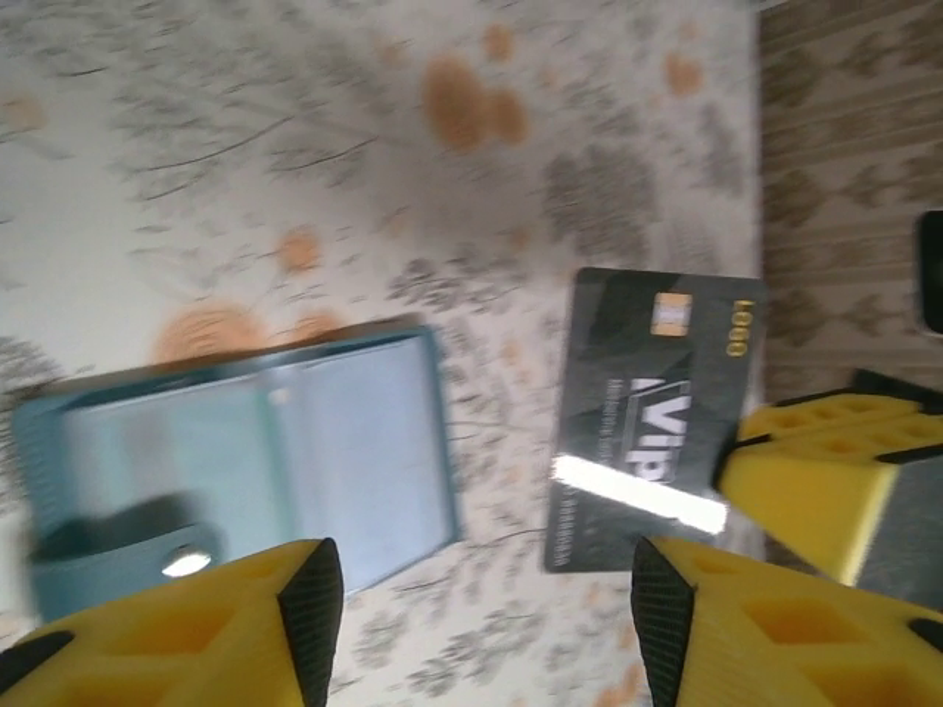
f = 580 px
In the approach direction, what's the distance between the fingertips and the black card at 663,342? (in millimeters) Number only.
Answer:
66
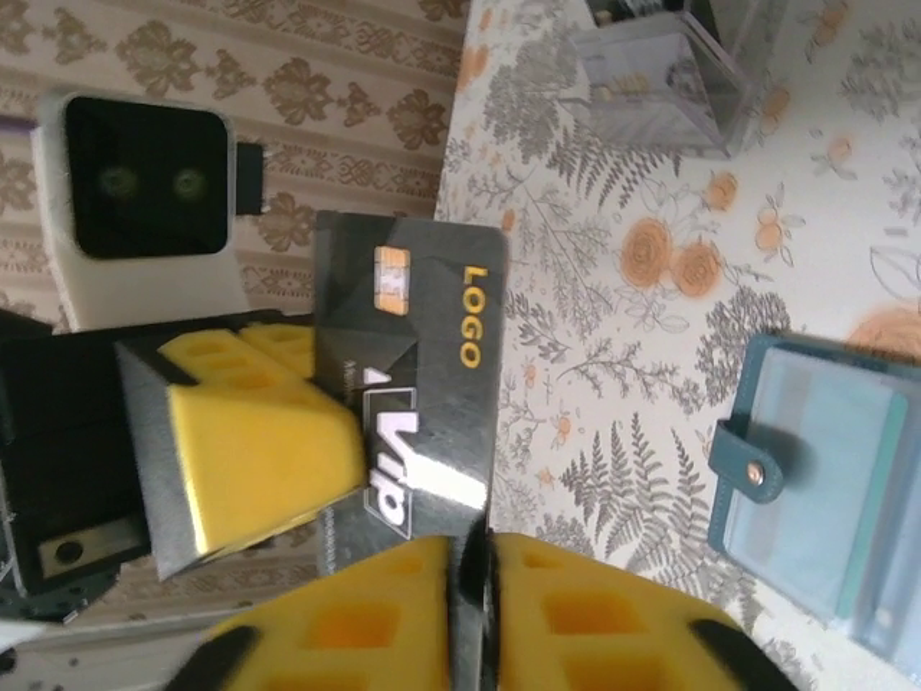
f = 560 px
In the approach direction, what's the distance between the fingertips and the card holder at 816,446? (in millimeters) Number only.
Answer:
108
